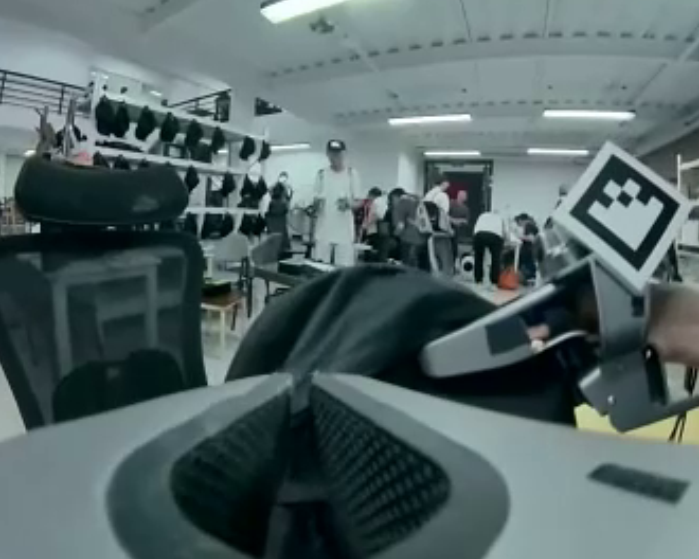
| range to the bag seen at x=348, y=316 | 20 centimetres |
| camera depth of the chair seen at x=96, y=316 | 56 centimetres |
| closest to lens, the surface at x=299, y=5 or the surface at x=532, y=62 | The surface at x=299, y=5 |
